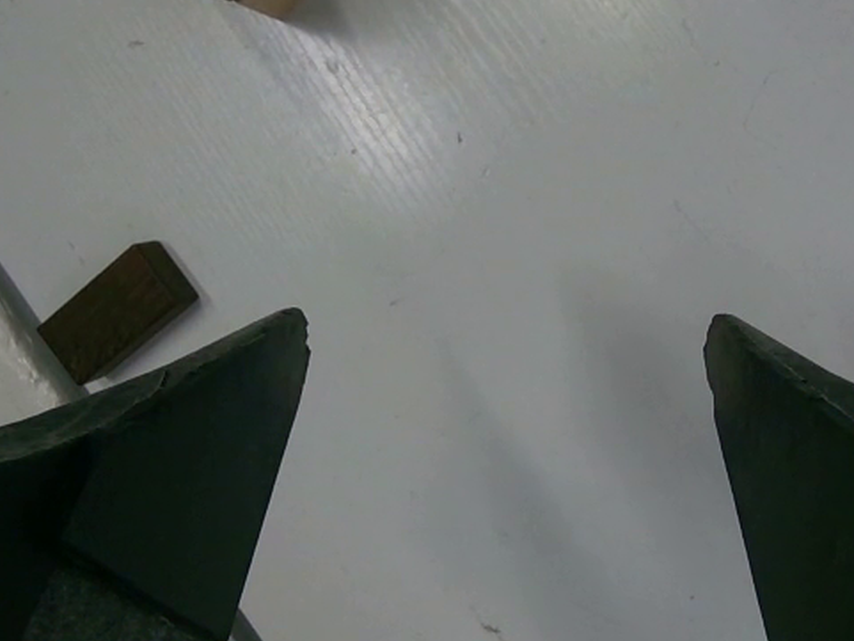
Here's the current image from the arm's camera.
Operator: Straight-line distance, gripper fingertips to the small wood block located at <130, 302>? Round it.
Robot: ~19 cm.
